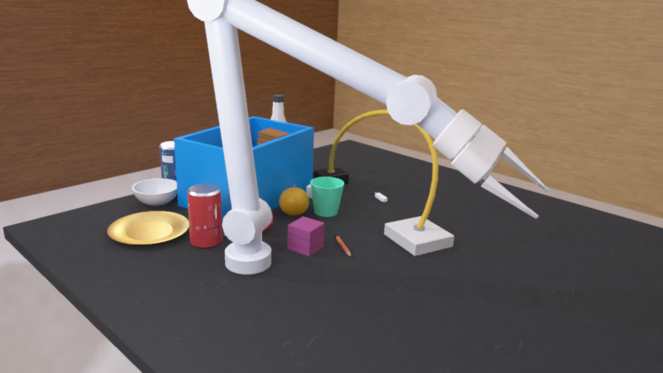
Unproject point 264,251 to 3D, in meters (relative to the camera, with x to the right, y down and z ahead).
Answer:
(-0.129, 0.124, 1.001)

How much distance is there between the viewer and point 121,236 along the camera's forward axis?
1087mm

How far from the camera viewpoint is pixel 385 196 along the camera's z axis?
4.480 ft

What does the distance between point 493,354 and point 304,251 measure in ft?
1.39

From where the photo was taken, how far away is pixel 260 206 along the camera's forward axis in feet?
3.22

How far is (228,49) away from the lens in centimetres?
86.9

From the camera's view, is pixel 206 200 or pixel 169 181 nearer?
pixel 206 200

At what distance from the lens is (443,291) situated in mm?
960

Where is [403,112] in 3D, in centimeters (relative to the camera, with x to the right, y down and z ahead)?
(11.1, -11.5, 80.4)

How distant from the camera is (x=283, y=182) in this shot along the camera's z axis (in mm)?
1299

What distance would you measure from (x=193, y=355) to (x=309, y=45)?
0.50 meters

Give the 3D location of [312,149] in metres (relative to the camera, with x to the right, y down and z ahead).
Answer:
(-0.050, -0.100, 1.388)

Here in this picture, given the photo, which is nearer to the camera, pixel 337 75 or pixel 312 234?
pixel 337 75

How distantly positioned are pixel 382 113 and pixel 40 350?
147.7cm

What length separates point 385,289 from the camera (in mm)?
959

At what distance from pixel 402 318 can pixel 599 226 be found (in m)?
0.68

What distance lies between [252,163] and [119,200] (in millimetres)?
519

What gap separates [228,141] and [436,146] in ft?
1.18

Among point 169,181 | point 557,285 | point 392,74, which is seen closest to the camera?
point 392,74

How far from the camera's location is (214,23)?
0.85 metres

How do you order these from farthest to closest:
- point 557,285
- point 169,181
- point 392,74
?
1. point 169,181
2. point 557,285
3. point 392,74

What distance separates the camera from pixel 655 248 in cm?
117.0

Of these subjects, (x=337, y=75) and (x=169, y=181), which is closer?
(x=337, y=75)
